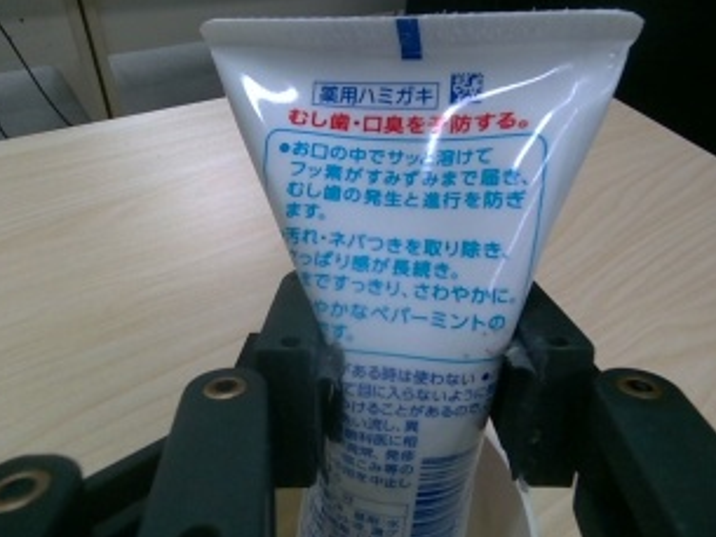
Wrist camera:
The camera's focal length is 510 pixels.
Depth reading at the white toothpaste tube at pixel (409,212)?
A: 13.5 centimeters
B: 7.6 centimeters
C: 23.7 centimeters
Answer:
B: 7.6 centimeters
Depth reading at point (376,113)?
A: 7.6 centimeters
B: 14.4 centimeters
Answer:
A: 7.6 centimeters
Depth reading at point (372,470)?
A: 8.1 centimeters
B: 4.7 centimeters
Answer:
A: 8.1 centimeters
Depth reading at point (336,510)?
A: 15.8 centimeters
B: 29.4 centimeters
C: 8.5 centimeters
D: 54.6 centimeters
Answer:
C: 8.5 centimeters
